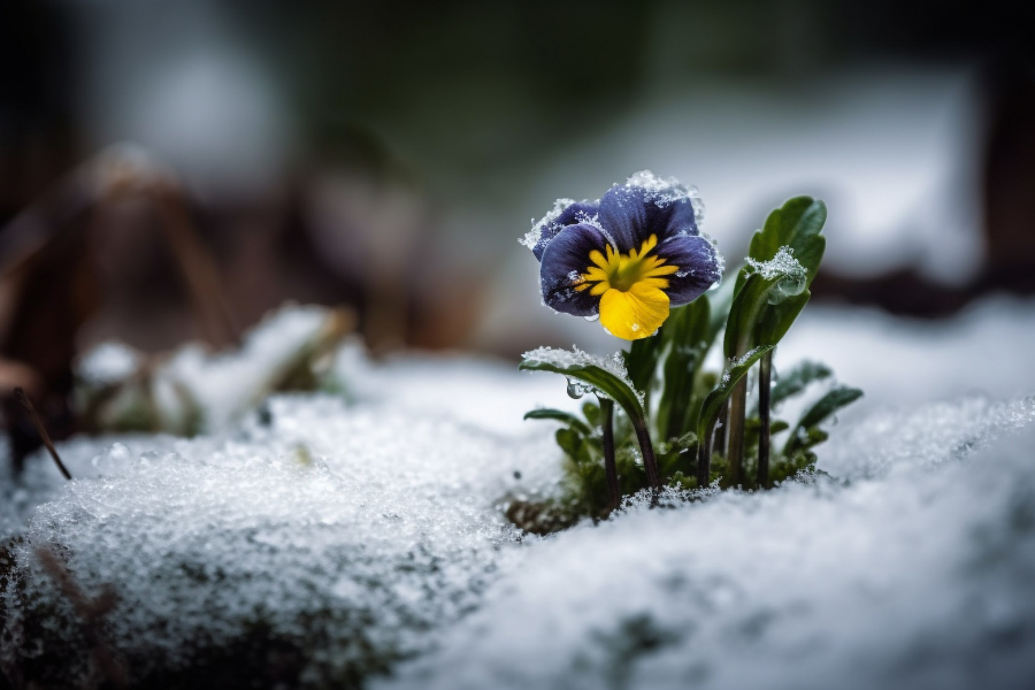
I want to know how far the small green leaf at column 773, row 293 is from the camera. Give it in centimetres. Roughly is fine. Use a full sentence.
The distance between the lens and the small green leaf at column 773, row 293 is 21 cm.

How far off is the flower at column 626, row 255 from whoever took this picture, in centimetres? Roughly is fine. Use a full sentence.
The depth of the flower at column 626, row 255 is 21 cm.

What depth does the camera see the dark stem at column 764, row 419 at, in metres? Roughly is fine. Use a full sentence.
Along the camera's viewing axis, the dark stem at column 764, row 419 is 0.22 m out.

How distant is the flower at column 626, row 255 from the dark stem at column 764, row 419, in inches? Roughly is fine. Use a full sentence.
The actual distance between the dark stem at column 764, row 419 and the flower at column 626, row 255 is close to 2 in.

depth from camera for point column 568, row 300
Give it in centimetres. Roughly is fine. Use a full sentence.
From the viewpoint of this photo, point column 568, row 300 is 20 cm away.

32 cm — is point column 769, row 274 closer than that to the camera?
Yes

